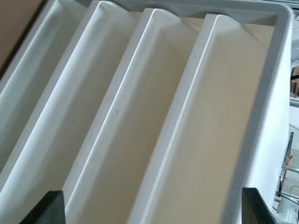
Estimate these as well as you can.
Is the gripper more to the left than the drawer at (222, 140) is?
Yes
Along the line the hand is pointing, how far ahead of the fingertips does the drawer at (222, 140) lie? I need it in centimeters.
9.3
